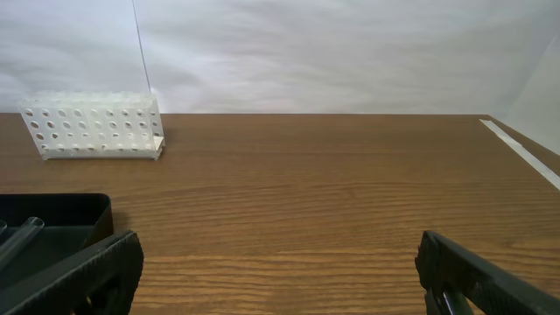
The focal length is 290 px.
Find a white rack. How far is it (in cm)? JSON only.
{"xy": [84, 125], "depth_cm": 42.5}
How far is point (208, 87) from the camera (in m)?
0.594
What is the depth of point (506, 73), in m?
0.637
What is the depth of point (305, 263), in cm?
30.2
